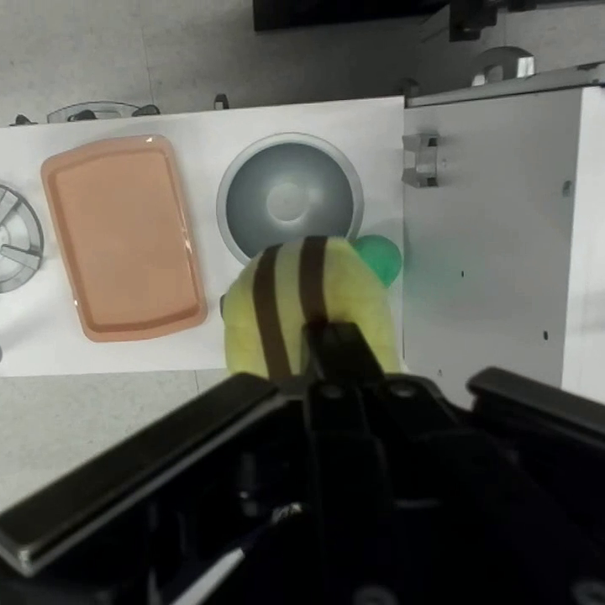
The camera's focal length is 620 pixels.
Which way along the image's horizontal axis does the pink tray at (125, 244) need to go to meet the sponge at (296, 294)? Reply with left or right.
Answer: Right.
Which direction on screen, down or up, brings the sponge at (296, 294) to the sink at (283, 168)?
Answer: Up.
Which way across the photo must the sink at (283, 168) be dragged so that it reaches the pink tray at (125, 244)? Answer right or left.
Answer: Left.
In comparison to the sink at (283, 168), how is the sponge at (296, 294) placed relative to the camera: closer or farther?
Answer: Closer.
